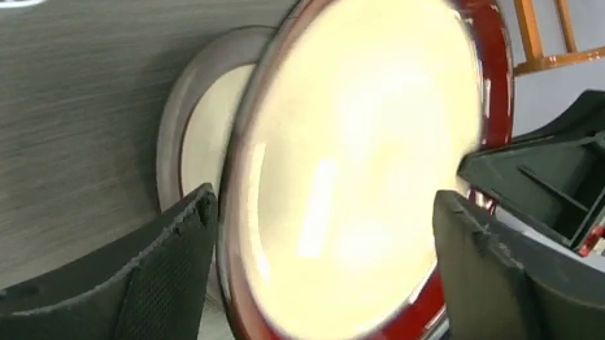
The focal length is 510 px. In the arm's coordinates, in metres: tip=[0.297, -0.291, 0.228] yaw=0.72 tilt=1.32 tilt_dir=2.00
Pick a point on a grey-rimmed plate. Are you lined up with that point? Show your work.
Grey-rimmed plate: at (200, 114)
Spot straight below the gripper: (248, 213)
Offset right in the picture ≈ 0.071 m (as if seen from straight overhead; perspective puts the point's pixel left of the landing spot)
Offset up in the picture ≈ 0.091 m
Picture right, in the arm's axes = (cos(yaw), sin(yaw)) = (cos(0.72), sin(0.72)) = (0.752, 0.659)
Picture up, in the arm's axes = (-sin(yaw), cos(yaw)) = (-0.659, 0.752)
Move = offset right × picture right + offset up × picture up = 0.071 × (0.752, 0.659) + 0.091 × (-0.659, 0.752) = (-0.007, 0.115) m
Target = tip + move = (0.297, -0.291) + (-0.007, 0.115) = (0.290, -0.176) m
Length of the move = √((-0.007)² + 0.115²) = 0.115 m
Lined up (within 0.02 m)? 0.115 ≥ 0.02, so no
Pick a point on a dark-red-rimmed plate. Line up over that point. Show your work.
Dark-red-rimmed plate: at (366, 147)
Spot straight below the gripper: (248, 213)
Offset right in the picture ≈ 0.067 m
Offset up in the picture ≈ 0.038 m
Picture right, in the arm's axes = (cos(yaw), sin(yaw)) = (cos(0.72), sin(0.72)) = (0.752, 0.659)
Picture up, in the arm's axes = (-sin(yaw), cos(yaw)) = (-0.659, 0.752)
Move = offset right × picture right + offset up × picture up = 0.067 × (0.752, 0.659) + 0.038 × (-0.659, 0.752) = (0.025, 0.073) m
Target = tip + move = (0.297, -0.291) + (0.025, 0.073) = (0.322, -0.218) m
Length of the move = √(0.025² + 0.073²) = 0.077 m
Lined up before moving (within 0.02 m)? 0.077 ≥ 0.02, so no
